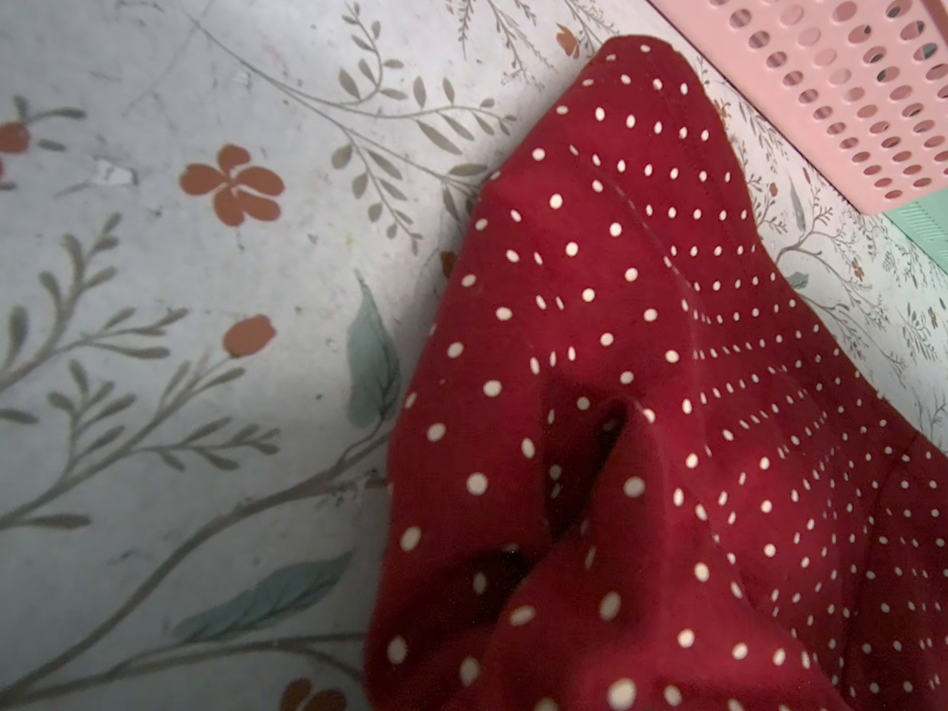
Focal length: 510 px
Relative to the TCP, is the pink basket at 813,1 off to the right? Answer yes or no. Yes.
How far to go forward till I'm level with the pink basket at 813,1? Approx. 188 millimeters.
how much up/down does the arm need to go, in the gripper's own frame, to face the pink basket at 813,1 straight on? 119 millimeters up.
